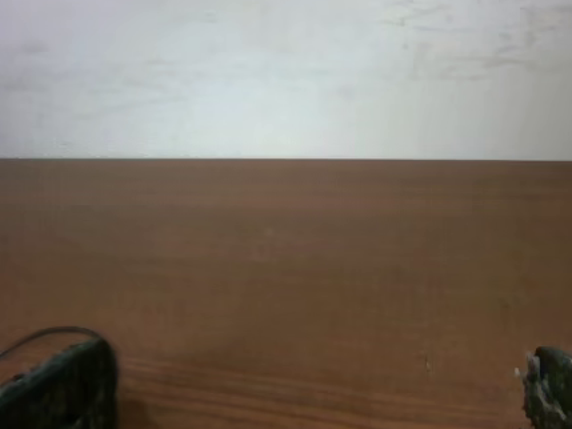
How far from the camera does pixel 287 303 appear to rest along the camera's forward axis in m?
0.37

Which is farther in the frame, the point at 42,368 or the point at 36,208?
the point at 36,208

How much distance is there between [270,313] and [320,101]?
13.28 inches

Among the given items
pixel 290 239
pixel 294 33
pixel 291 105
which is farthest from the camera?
pixel 291 105

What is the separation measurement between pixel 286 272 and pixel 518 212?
0.26 m

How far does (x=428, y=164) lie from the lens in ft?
1.91

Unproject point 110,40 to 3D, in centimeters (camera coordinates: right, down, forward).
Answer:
(-24.5, -24.4, 62.2)

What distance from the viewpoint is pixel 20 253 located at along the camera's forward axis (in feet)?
1.62

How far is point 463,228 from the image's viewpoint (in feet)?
1.44

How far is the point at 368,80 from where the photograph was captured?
1.849 ft

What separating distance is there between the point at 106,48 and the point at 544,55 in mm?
586

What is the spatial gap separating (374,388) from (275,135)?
423 mm

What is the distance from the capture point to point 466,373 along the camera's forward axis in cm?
28.6

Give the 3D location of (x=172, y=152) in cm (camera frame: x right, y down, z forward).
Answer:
(-17.4, -9.7, 68.9)

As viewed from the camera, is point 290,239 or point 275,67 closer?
point 290,239

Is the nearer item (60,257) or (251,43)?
(60,257)

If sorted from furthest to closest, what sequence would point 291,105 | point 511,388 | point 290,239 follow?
1. point 291,105
2. point 290,239
3. point 511,388

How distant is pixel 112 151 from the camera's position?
714 mm

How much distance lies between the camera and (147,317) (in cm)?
37.8

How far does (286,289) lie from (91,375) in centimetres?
30.2

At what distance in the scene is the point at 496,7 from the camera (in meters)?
0.48

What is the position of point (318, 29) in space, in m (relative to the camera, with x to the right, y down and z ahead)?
(0.042, -0.237, 0.548)

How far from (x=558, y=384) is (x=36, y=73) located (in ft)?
2.54
